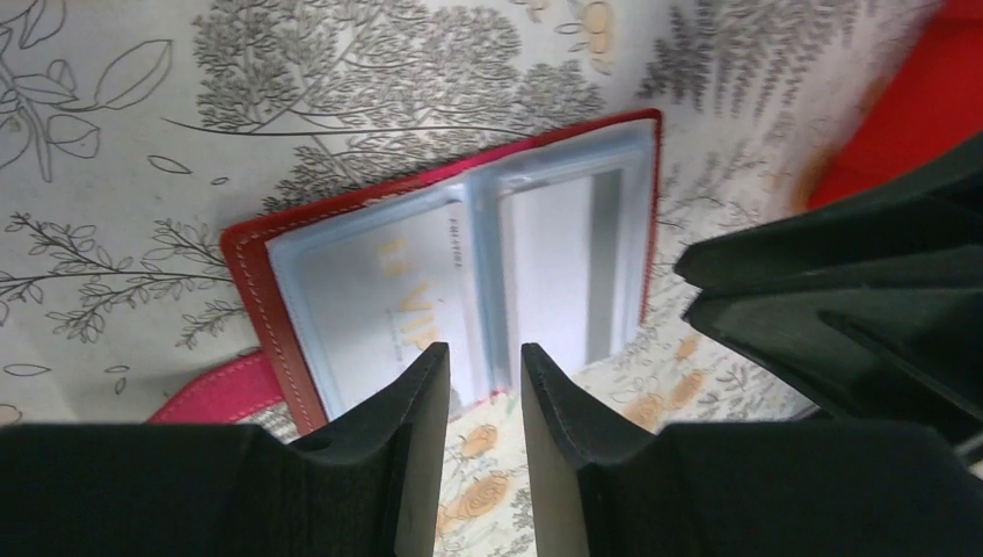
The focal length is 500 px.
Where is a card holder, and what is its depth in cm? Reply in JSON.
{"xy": [394, 267], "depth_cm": 15.7}
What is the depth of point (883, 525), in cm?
3.0
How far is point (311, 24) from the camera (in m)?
0.122
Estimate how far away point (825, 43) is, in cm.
23.3
